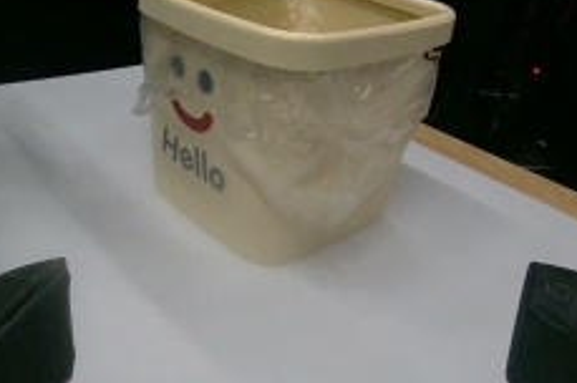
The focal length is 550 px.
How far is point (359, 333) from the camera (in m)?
0.32
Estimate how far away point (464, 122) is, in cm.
163.3
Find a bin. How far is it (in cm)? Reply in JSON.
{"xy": [293, 49], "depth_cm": 27.0}
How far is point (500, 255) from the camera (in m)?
0.39
